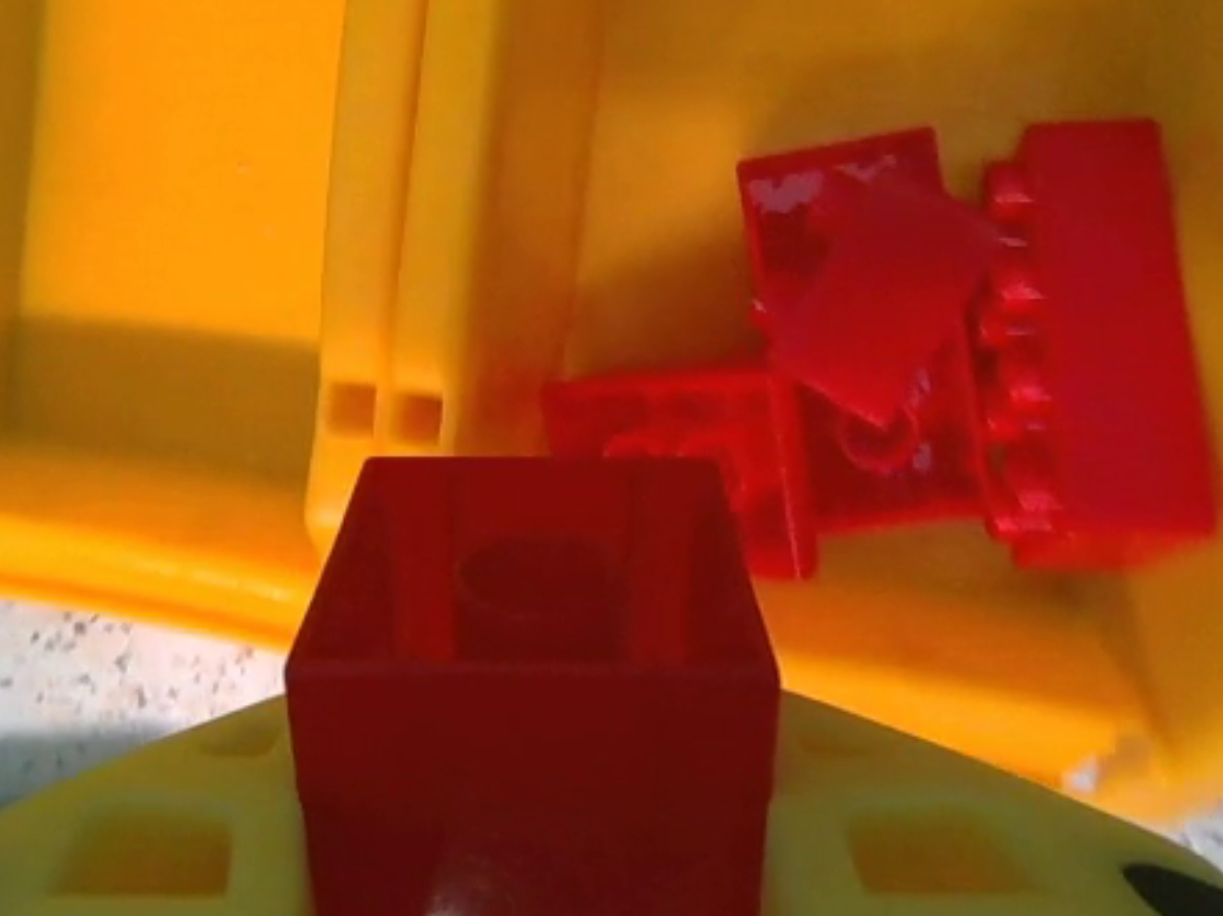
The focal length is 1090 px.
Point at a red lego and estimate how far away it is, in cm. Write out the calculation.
Position in the image: (535, 679)
Edge pixels: (291, 729), (773, 729)
Span in the image = 773 − 291 = 482 px
Physical span ≈ 2.9 cm
Depth = focal length × physical span ÷ span in the image = 1090 × 2.9 ÷ 482 = 6.6 cm
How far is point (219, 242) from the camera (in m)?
0.225
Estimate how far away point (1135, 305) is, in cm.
15.5
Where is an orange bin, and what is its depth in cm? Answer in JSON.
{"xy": [197, 84], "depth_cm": 22.4}
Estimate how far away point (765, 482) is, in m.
0.167
